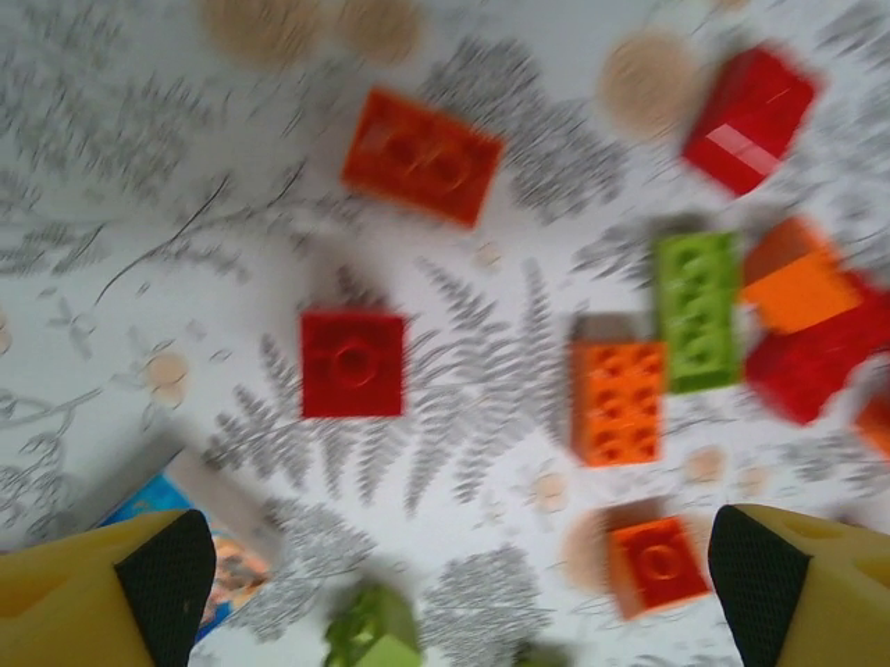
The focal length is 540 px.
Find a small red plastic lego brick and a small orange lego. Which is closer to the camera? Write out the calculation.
Small red plastic lego brick: pixel (353, 350), depth ≈ 16.5 cm
Small orange lego: pixel (654, 563), depth ≈ 21.9 cm
Compare the depths: 16.5 < 21.9
Closer: small red plastic lego brick
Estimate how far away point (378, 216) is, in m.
0.199
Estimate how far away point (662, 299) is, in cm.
21.4
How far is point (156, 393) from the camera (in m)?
0.192
